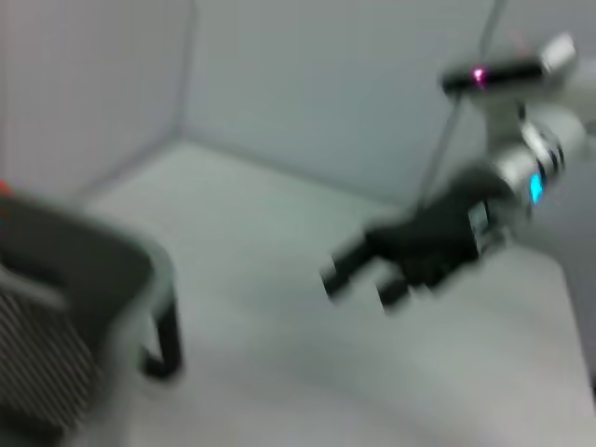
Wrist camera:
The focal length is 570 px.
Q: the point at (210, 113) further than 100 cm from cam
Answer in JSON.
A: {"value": false}
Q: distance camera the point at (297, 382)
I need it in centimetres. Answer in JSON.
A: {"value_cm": 48.5}
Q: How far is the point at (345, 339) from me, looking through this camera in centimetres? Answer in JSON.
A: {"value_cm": 54.8}
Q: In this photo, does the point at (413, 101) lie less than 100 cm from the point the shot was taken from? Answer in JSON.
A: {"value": true}
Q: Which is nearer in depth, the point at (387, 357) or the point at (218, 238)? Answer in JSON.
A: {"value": "point at (387, 357)"}
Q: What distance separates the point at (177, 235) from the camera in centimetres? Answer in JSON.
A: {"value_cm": 64.3}
